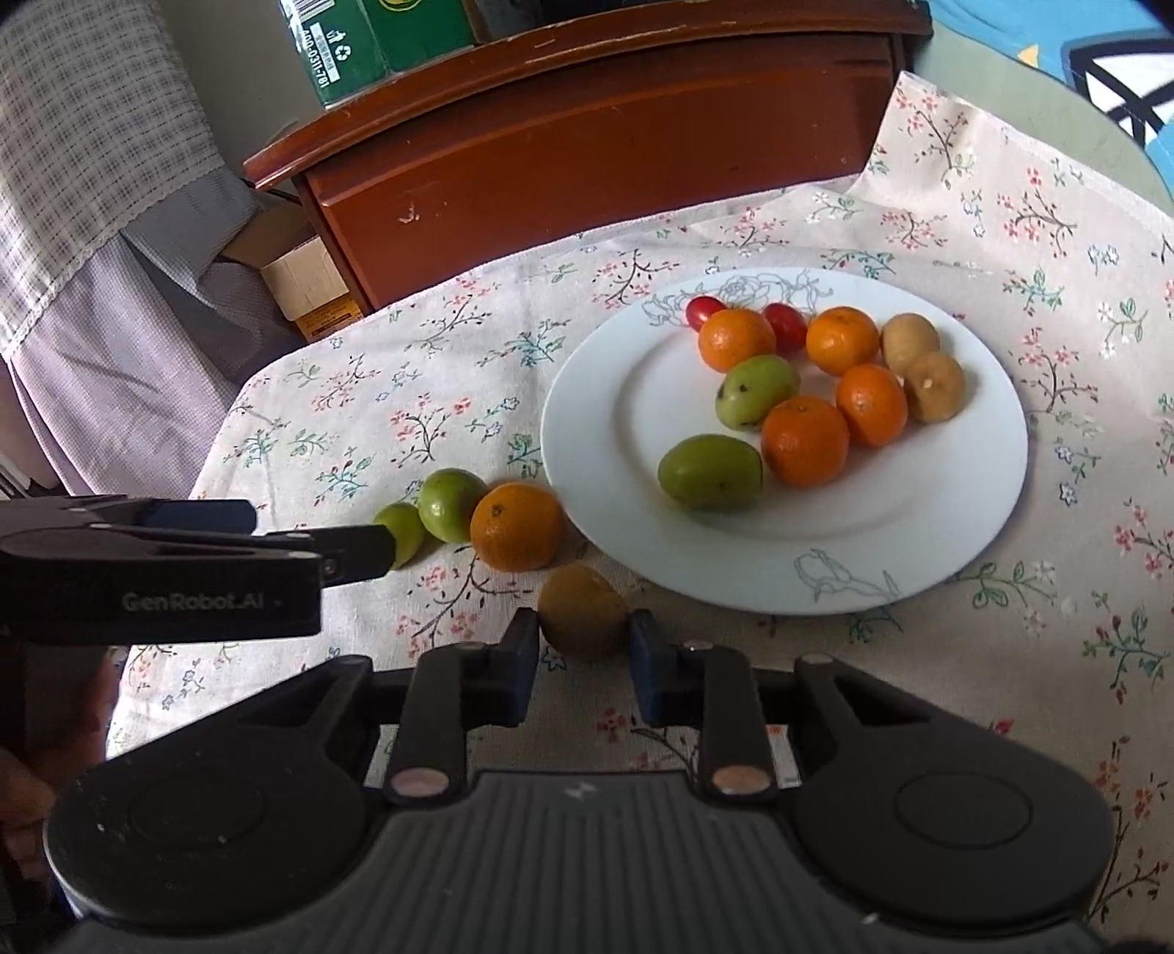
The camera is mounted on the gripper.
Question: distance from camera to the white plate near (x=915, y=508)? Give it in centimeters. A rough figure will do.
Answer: 16 cm.

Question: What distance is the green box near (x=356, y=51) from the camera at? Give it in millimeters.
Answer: 238 mm.

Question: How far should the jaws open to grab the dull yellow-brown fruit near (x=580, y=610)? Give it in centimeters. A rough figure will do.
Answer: 3 cm.

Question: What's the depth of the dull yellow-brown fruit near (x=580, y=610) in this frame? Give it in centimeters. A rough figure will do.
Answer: 14 cm.

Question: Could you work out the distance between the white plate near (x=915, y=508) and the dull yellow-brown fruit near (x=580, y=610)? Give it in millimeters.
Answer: 120 mm.

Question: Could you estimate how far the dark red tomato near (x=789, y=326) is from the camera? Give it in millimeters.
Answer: 223 mm.

